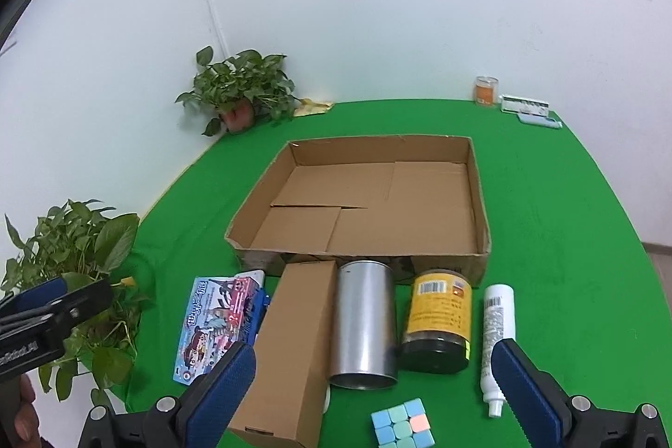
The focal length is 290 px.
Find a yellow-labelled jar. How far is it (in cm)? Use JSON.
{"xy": [439, 322], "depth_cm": 31.1}
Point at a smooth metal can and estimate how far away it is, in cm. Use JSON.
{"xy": [367, 322], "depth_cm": 33.5}
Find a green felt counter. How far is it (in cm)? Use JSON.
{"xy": [557, 224], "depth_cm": 47.1}
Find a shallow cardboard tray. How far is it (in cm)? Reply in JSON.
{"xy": [481, 210], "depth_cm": 43.6}
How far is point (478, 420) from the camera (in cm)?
28.9
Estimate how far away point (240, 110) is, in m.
0.98
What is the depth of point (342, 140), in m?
0.65
